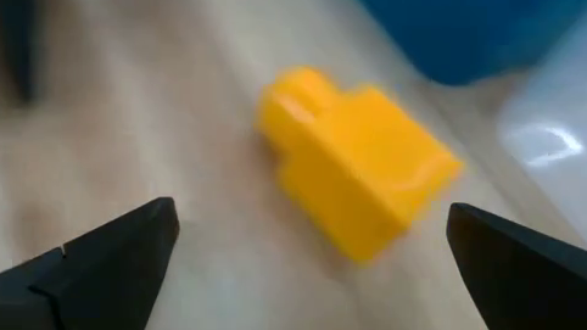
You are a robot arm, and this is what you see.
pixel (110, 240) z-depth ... 3.0 inches.
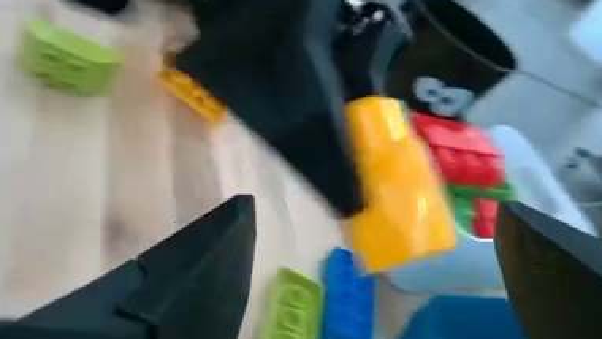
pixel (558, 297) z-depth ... 3.2 inches.
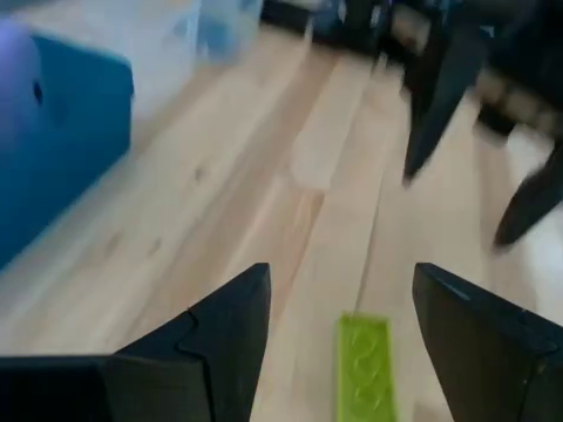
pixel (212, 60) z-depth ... 17.4 inches.
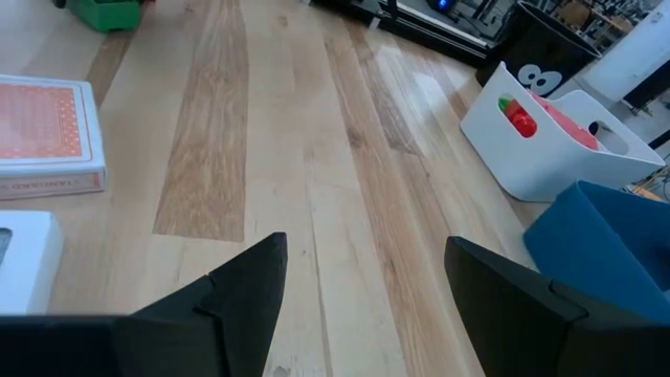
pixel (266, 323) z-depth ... 3.3 inches.
